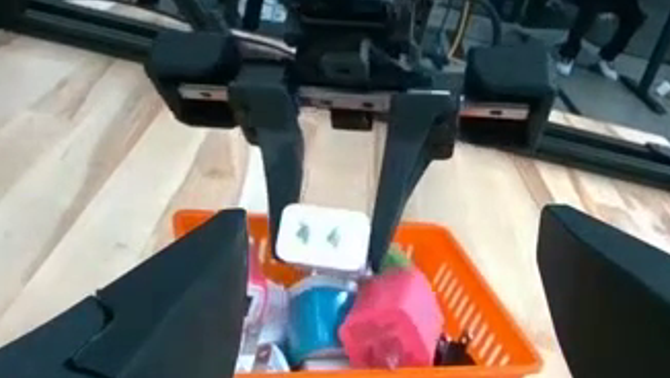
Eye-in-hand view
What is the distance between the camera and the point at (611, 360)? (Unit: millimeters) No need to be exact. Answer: About 86 mm.
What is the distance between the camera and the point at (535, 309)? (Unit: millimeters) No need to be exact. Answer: About 441 mm.
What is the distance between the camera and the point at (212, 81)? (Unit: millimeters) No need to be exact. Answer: About 313 mm.
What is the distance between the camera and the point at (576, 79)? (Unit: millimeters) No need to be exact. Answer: About 3925 mm.
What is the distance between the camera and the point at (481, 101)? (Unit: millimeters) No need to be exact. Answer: About 299 mm.
